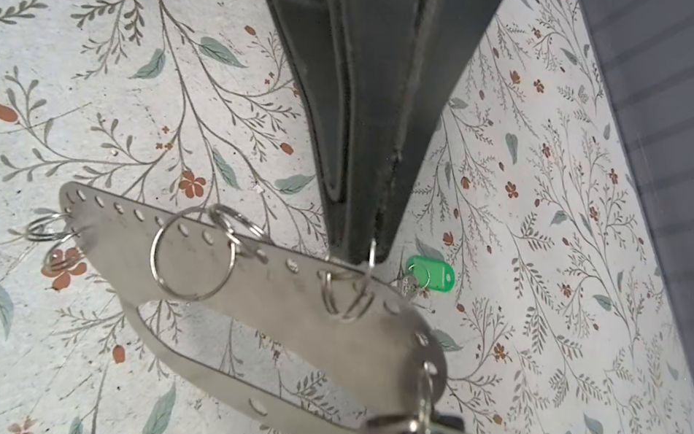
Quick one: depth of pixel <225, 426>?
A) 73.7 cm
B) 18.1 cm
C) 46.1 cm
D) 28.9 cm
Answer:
D
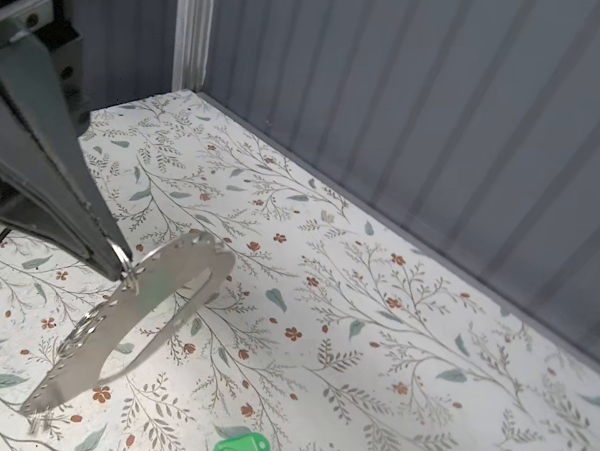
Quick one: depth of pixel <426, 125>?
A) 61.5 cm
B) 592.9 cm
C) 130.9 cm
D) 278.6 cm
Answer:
A
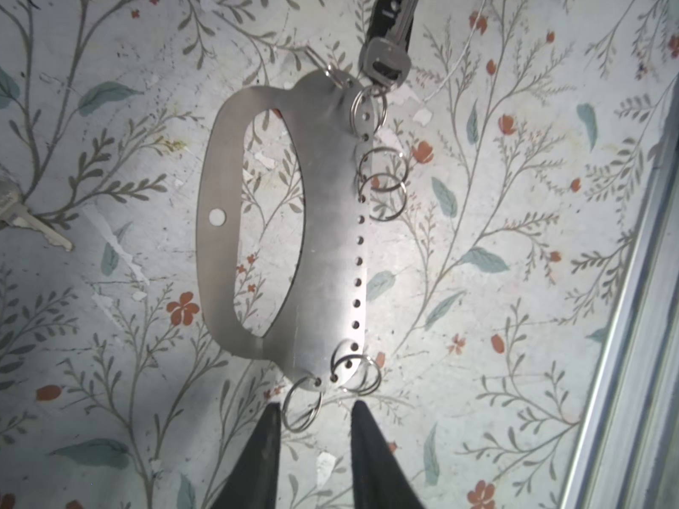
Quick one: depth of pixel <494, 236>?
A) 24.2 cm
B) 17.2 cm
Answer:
B
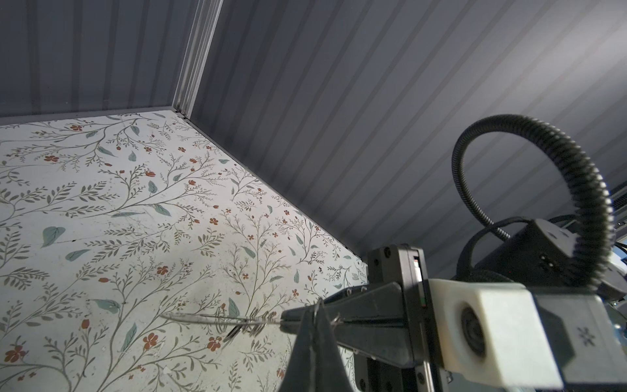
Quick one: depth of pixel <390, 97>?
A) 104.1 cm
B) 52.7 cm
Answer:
B
